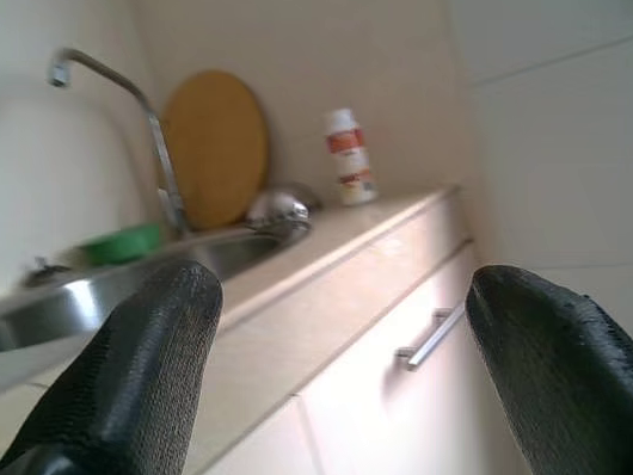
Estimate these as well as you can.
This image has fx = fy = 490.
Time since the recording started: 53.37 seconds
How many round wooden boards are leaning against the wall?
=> Just one.
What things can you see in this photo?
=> I can see a sink with a tap, a round wooden board, a green bowl-like item, a shiny metal item, a red and white bottle, and a cabinet with a handle.
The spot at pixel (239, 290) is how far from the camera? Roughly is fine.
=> ~16 inches
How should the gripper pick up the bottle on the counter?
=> Grip it gently around the middle of its body and keep it upright while lifting.
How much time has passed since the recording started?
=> 53.37 seconds have passed since the recording started.
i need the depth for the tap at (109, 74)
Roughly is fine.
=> ~31 inches
